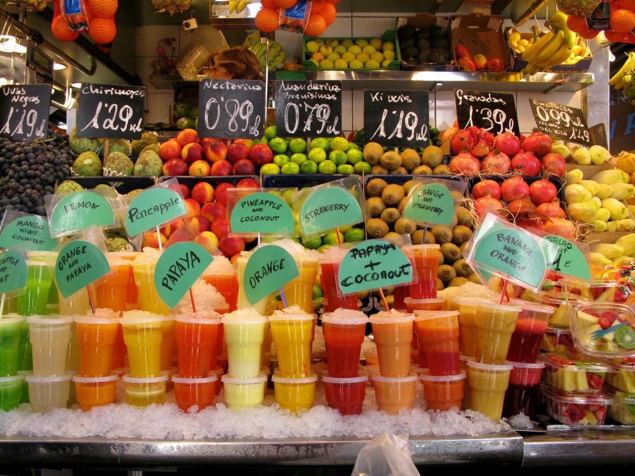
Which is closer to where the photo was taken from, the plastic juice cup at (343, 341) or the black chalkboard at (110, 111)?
the plastic juice cup
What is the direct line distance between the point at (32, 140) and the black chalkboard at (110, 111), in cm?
30.1 cm
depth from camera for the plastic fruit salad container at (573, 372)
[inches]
49.6 in
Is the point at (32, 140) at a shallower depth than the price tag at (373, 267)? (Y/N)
N
